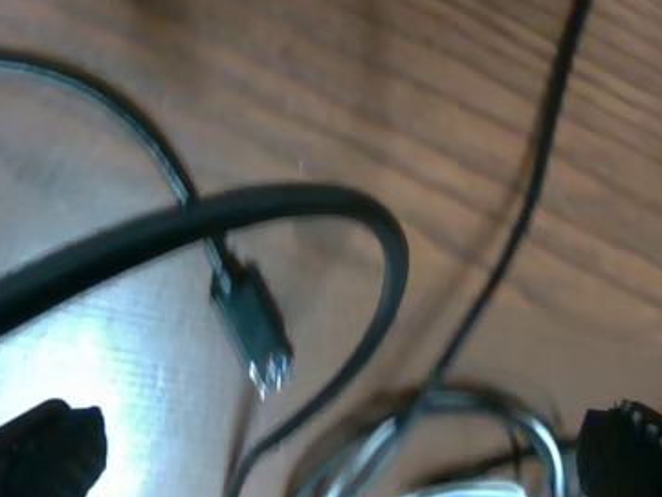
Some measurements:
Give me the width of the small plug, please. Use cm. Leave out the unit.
1.7
